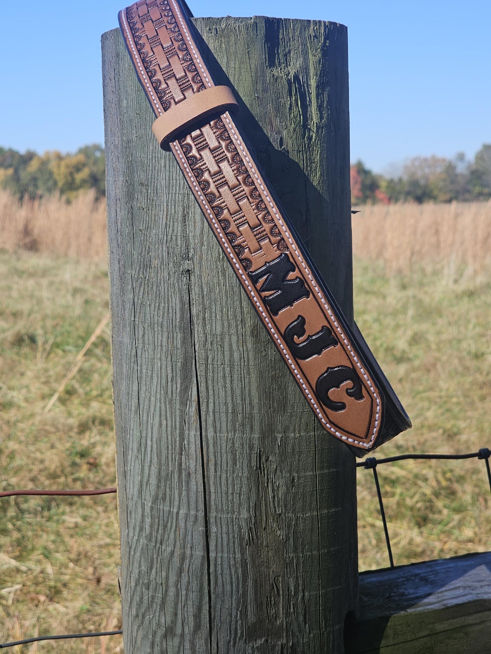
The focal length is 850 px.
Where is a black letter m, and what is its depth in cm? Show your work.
Position in the image: (279, 284)
Endpoints: (267, 261), (292, 305)
Size in the image = sqrt((292 - 267)^2 + (305 - 261)^2) = 51 px
Actual size: about 2.7 cm
Distance from the camera = focal length * actual size / size in the image = 850 * 2.7 / 51 = 45.0 cm
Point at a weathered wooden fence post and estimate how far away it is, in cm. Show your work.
Position in the image: (221, 369)
Endpoints: (226, 649), (230, 21)
Size in the image = sqrt((230 - 226)^2 + (649 - 21)^2) = 628 px
Actual size: about 36.1 cm
Distance from the camera = focal length * actual size / size in the image = 850 * 36.1 / 628 = 48.9 cm
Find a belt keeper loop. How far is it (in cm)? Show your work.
Position in the image: (193, 112)
Endpoints: (154, 133), (232, 92)
Size in the image = sqrt((232 - 154)^2 + (133 - 92)^2) = 88 px
Actual size: about 4.7 cm
Distance from the camera = focal length * actual size / size in the image = 850 * 4.7 / 88 = 45.4 cm
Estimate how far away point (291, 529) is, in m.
0.490
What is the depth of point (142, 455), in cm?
50.4
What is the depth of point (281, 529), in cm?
48.9
